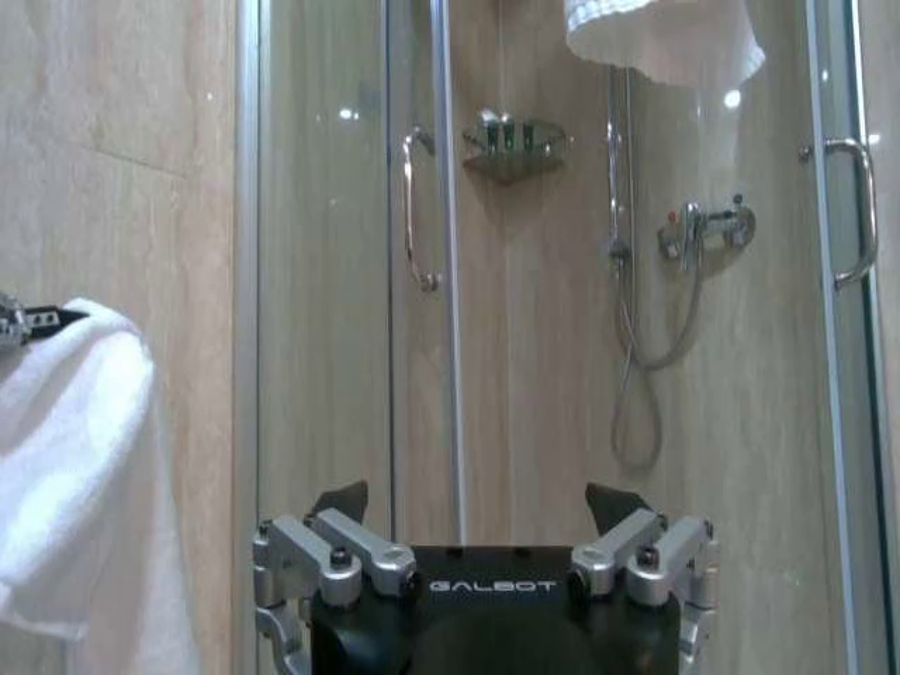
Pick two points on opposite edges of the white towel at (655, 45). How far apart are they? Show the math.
Real size ≈ 20.8 cm
Opposite edges: (570, 45), (758, 45)
Apparent size = 758 − 570 = 188 px
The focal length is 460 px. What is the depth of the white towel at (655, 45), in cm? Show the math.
Depth = focal length × real size ÷ apparent size = 460 × 20.8 ÷ 188 = 50.9 cm
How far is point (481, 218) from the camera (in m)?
1.433
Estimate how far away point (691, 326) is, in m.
1.133
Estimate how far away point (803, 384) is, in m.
0.987
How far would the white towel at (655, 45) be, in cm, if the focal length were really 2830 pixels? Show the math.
Depth = focal length × real size ÷ apparent size = 2830 × 20.8 ÷ 188 = 313.1 cm
